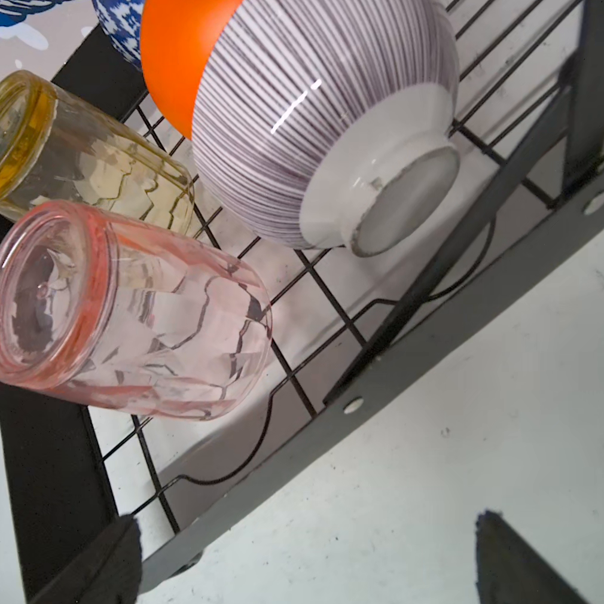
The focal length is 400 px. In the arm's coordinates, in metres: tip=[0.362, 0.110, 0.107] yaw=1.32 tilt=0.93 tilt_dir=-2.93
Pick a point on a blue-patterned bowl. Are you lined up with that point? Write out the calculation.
Blue-patterned bowl: at (116, 1)
Spot straight below the gripper: (416, 495)
Gap right in the image ≈ -0.102 m
Gap up in the image ≈ 0.218 m
Image right, in the arm's axes = (cos(yaw), sin(yaw)) = (cos(1.32), sin(1.32)) = (0.248, 0.969)
Image up, in the arm's axes = (-sin(yaw), cos(yaw)) = (-0.969, 0.248)
Move = gap right * image right + gap up * image up = -0.102 * (0.248, 0.969) + 0.218 * (-0.969, 0.248) = (-0.237, -0.045) m
Target = tip + move = (0.362, 0.110) + (-0.237, -0.045) = (0.125, 0.065) m
Distance to move = sqrt((-0.237)^2 + (-0.045)^2) = 0.241 m
Lined up (within 0.02 m)? 0.241 >= 0.02, so no
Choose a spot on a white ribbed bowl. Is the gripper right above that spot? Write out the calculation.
White ribbed bowl: at (328, 88)
Spot straight below the gripper: (416, 495)
Gap right in the image ≈ 0.012 m (measured parallel to the ground, though from here the point appears left of the landing spot)
Gap up in the image ≈ 0.113 m
Image right, in the arm's axes = (cos(yaw), sin(yaw)) = (cos(1.32), sin(1.32)) = (0.248, 0.969)
Image up, in the arm's axes = (-sin(yaw), cos(yaw)) = (-0.969, 0.248)
Move = gap right * image right + gap up * image up = 0.012 * (0.248, 0.969) + 0.113 * (-0.969, 0.248) = (-0.107, 0.040) m
Target = tip + move = (0.362, 0.110) + (-0.107, 0.040) = (0.255, 0.150) m
Distance to move = sqrt((-0.107)^2 + 0.040^2) = 0.114 m
Lined up (within 0.02 m)? 0.114 >= 0.02, so no
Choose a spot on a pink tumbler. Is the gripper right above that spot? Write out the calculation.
Pink tumbler: at (125, 317)
Spot straight below the gripper: (416, 495)
Gap right in the image ≈ -0.066 m
Gap up in the image ≈ 0.057 m
Image right, in the arm's axes = (cos(yaw), sin(yaw)) = (cos(1.32), sin(1.32)) = (0.248, 0.969)
Image up, in the arm's axes = (-sin(yaw), cos(yaw)) = (-0.969, 0.248)
Move = gap right * image right + gap up * image up = -0.066 * (0.248, 0.969) + 0.057 * (-0.969, 0.248) = (-0.072, -0.050) m
Target = tip + move = (0.362, 0.110) + (-0.072, -0.050) = (0.290, 0.060) m
Distance to move = sqrt((-0.072)^2 + (-0.050)^2) = 0.088 m
Lined up (within 0.02 m)? 0.088 >= 0.02, so no
